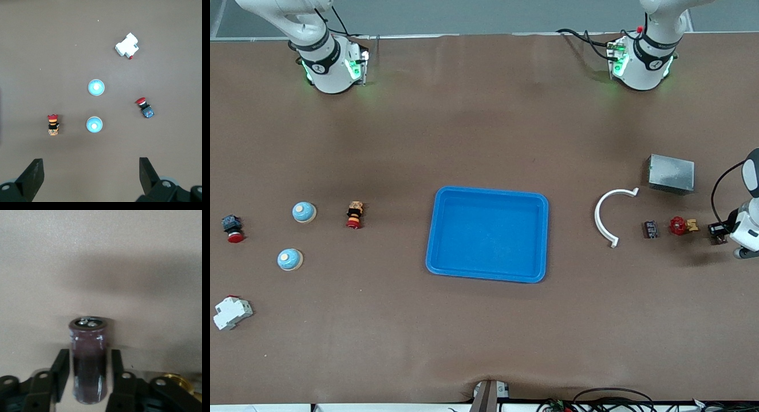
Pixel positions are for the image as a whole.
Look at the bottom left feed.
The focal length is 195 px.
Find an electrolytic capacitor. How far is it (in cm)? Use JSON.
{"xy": [88, 359], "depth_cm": 14.1}
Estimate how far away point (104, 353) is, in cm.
14.9
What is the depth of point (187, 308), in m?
0.153
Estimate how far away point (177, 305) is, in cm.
15.3
